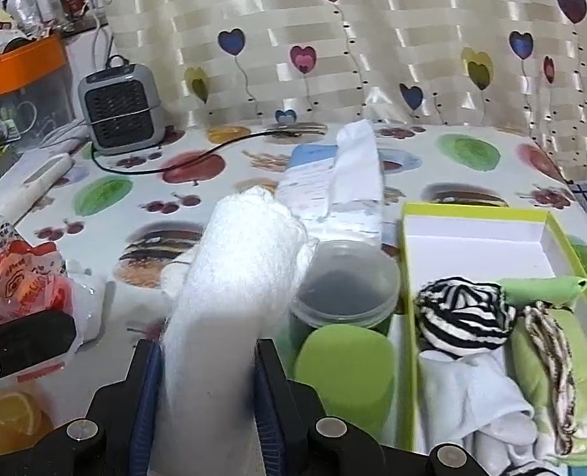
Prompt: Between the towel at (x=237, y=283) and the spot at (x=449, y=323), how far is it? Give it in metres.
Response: approximately 0.149 m

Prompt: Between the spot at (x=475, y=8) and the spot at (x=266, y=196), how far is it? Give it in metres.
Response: approximately 0.635 m

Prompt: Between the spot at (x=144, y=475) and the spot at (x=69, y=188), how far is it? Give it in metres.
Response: approximately 0.526 m

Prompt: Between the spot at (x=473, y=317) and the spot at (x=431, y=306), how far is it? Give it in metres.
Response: approximately 0.029 m

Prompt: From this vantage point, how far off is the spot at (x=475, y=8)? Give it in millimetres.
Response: approximately 545 mm

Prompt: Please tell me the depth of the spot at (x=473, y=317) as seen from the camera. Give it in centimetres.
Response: approximately 22.7 cm

